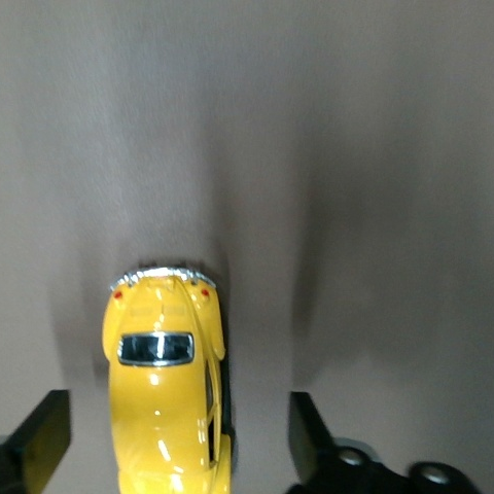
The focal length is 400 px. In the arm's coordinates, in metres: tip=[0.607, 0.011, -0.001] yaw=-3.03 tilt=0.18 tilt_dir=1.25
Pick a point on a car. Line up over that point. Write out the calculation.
Car: at (167, 391)
Going straight down, the gripper lands at: (180, 402)
Offset right in the image ≈ -0.002 m
Offset up in the image ≈ 0.020 m
Image right, in the arm's axes = (cos(yaw), sin(yaw)) = (cos(-3.03), sin(-3.03)) = (-0.994, -0.111)
Image up, in the arm's axes = (-sin(yaw), cos(yaw)) = (0.111, -0.994)
Move = offset right × image right + offset up × image up = -0.002 × (-0.994, -0.111) + 0.020 × (0.111, -0.994) = (0.004, -0.020) m
Goal = tip + move = (0.607, 0.011) + (0.004, -0.020) = (0.611, -0.009) m
Length of the move = √(0.004² + (-0.020)²) = 0.02040 m
Lined up before the move (within 0.02 m)? 0.02040 ≥ 0.02, so no
